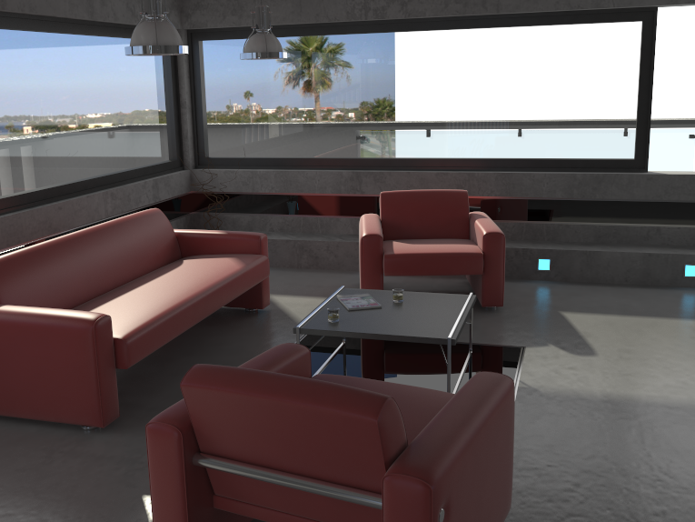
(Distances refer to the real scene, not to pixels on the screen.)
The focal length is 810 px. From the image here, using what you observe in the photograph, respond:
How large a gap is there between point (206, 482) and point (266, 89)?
240 inches

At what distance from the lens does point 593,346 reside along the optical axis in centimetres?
579

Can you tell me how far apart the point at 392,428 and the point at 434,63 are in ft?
19.6

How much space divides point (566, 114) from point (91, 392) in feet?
17.6

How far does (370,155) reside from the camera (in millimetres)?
8440

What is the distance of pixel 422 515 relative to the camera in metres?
2.58

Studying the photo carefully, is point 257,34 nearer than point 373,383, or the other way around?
point 373,383

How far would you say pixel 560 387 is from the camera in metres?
5.04

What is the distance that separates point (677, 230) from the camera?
761cm

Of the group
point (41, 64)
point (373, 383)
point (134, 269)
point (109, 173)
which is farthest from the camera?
point (109, 173)

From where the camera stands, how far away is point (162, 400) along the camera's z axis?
493 cm

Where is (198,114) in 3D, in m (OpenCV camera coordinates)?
(-1.64, -1.61, 8.81)

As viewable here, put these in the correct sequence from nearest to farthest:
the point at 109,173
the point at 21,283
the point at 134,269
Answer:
the point at 21,283 → the point at 134,269 → the point at 109,173

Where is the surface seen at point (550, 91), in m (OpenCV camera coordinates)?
(1.95, -1.63, 7.82)

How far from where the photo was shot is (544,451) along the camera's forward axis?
420 centimetres

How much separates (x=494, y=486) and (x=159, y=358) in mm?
3133

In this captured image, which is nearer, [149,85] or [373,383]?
[373,383]

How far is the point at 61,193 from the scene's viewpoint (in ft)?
22.2

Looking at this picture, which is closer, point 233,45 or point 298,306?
point 298,306

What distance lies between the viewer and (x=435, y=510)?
8.51 feet

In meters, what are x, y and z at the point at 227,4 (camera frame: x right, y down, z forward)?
(-1.24, -2.66, 8.30)

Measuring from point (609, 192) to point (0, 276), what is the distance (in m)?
5.47

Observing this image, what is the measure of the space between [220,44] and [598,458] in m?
6.18
